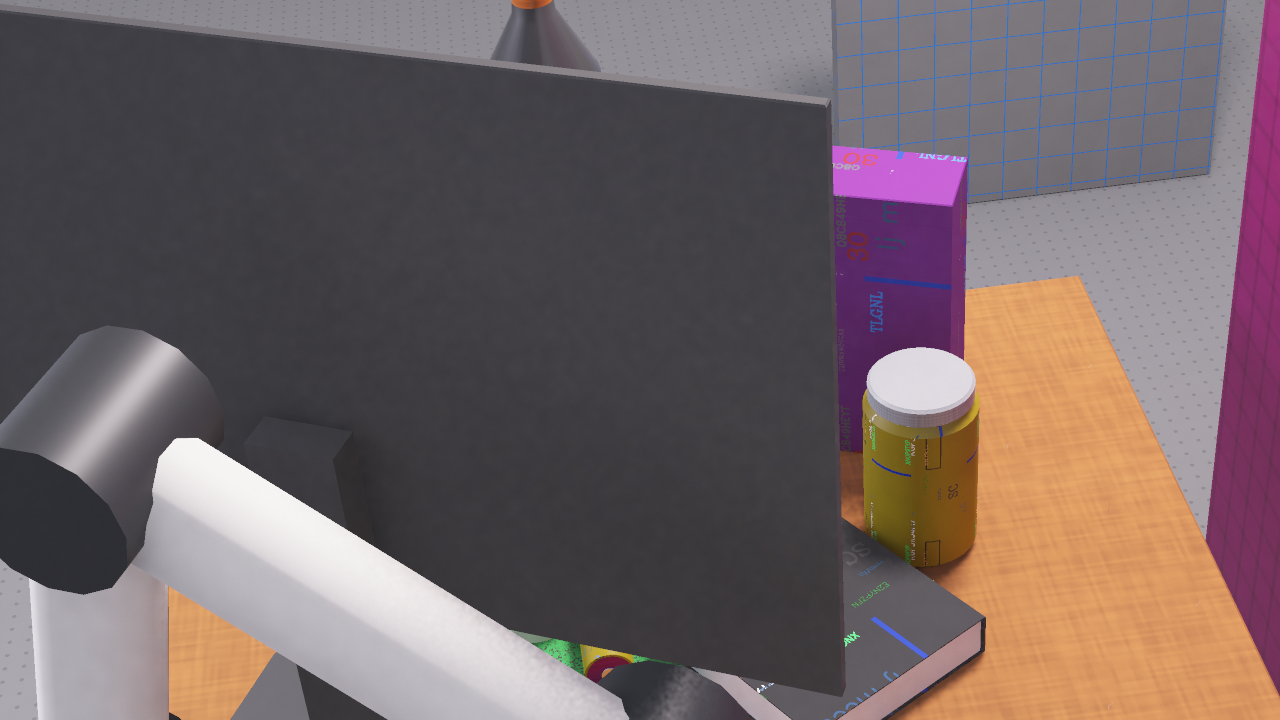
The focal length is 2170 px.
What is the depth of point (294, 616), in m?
0.968
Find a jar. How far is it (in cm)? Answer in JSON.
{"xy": [921, 455], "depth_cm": 141.4}
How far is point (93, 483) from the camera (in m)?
0.933
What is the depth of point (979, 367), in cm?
165.3
